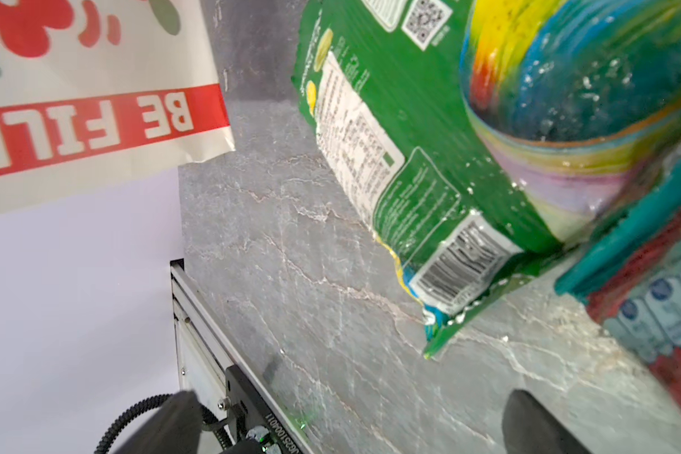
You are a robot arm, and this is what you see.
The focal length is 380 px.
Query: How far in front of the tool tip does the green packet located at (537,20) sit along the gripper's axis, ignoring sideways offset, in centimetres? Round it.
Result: 3
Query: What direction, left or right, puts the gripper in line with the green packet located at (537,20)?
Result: right
